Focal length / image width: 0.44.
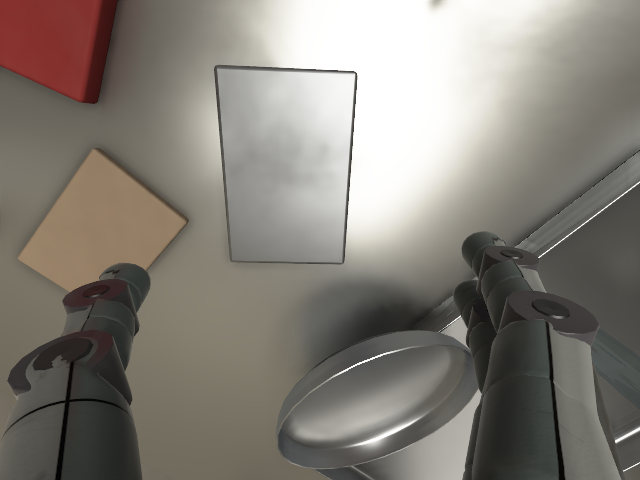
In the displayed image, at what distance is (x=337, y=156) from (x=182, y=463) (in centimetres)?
48.1

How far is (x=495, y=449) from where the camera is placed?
43 mm

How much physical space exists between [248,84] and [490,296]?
0.242 m

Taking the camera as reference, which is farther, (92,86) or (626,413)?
(626,413)

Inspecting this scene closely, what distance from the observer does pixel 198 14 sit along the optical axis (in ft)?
0.767

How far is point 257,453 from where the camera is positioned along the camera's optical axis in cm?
42.3

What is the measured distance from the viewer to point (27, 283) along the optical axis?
31.5cm

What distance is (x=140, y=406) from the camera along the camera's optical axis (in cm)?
38.4

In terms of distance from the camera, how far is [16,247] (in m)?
0.300

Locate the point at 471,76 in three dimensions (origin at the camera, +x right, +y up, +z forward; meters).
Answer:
(0.131, 0.141, 0.255)

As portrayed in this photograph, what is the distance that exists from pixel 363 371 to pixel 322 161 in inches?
8.56

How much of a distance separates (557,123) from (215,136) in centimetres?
31.3

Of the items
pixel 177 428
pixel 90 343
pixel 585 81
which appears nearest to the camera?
pixel 90 343

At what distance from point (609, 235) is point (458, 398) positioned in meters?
0.245

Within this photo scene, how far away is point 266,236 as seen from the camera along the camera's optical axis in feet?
0.966

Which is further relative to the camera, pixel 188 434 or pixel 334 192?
pixel 188 434

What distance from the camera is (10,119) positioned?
0.257 meters

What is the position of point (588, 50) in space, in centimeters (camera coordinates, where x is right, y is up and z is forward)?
(22.8, 16.1, 25.0)

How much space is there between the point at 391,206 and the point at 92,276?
0.314 m

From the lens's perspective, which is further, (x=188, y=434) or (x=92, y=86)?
(x=188, y=434)

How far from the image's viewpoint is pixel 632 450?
16.13 inches

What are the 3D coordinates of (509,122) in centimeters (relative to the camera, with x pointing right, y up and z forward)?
(17.3, 10.7, 26.9)

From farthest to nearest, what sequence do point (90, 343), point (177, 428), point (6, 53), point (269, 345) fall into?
point (177, 428), point (269, 345), point (6, 53), point (90, 343)
